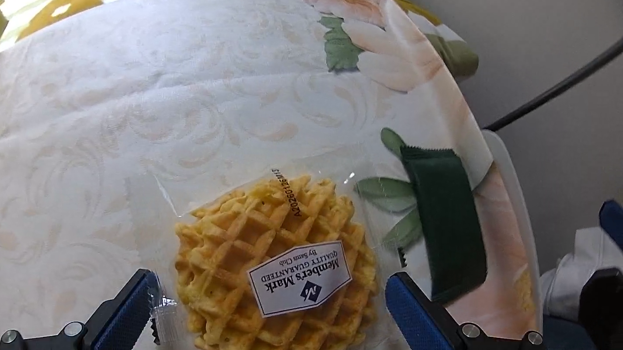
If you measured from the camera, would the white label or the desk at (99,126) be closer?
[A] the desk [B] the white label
B
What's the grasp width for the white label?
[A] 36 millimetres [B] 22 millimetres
B
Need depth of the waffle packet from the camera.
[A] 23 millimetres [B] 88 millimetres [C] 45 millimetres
B
